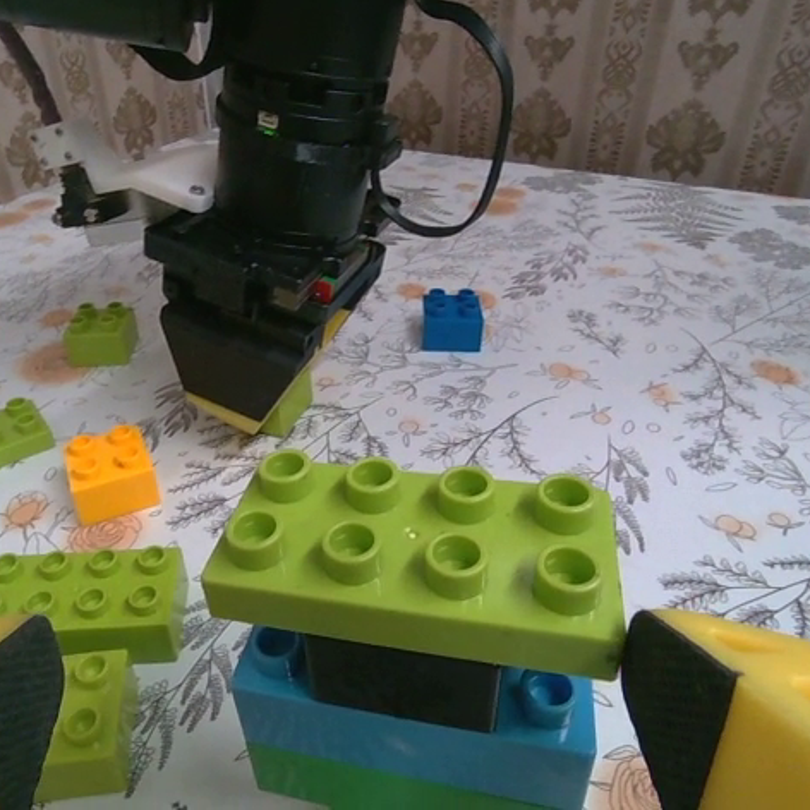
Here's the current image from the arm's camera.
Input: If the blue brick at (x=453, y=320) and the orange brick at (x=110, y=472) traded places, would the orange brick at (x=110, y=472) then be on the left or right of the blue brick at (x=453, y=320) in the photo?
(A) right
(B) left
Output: A
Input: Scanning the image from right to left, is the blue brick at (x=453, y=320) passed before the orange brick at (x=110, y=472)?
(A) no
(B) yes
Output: B
